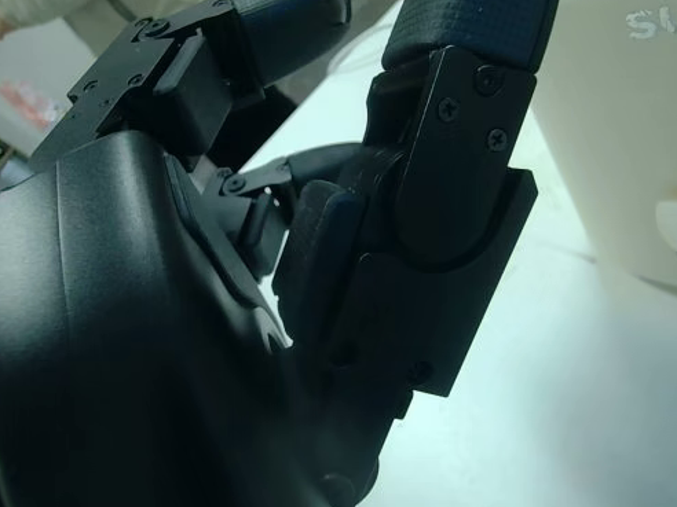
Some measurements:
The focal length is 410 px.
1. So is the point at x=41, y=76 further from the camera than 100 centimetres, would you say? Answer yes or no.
yes
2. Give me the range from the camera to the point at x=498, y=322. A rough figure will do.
21 centimetres
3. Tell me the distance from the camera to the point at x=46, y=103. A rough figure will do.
229 centimetres
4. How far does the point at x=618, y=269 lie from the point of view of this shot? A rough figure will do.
18 centimetres
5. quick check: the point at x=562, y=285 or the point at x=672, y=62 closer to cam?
the point at x=672, y=62
